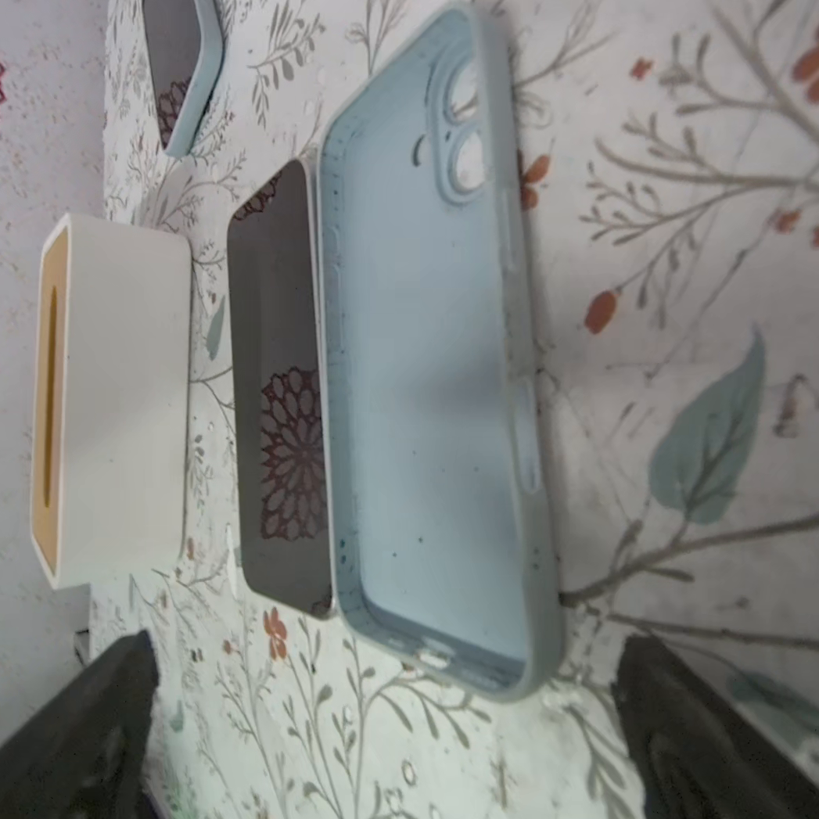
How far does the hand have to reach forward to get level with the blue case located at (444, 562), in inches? Approximately 1.5 inches.
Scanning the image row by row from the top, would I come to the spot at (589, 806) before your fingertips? No.
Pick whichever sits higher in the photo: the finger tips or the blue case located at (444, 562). The blue case located at (444, 562).
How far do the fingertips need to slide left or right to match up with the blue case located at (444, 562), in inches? Right 0.5 inches.
